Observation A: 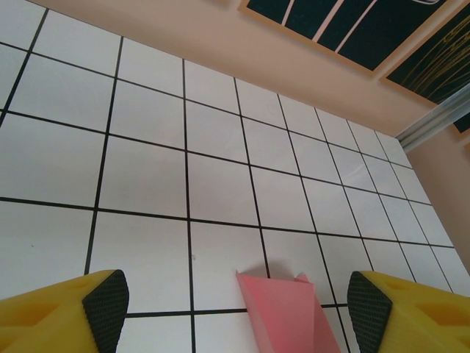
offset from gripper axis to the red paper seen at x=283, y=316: right 0.05 m, down 0.21 m
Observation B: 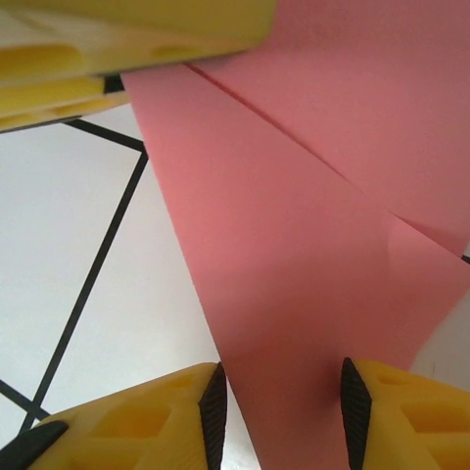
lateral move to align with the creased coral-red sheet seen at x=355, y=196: right 0.02 m
